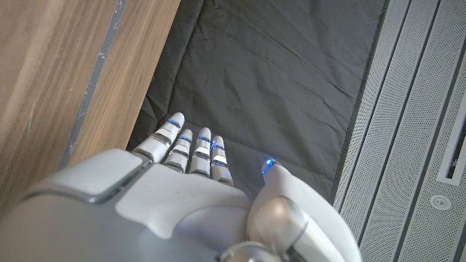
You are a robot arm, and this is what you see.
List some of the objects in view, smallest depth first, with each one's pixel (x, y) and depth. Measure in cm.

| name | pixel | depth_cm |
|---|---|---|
| wooden panel | [131, 62] | 29.4 |
| black fabric sheet | [280, 80] | 60.0 |

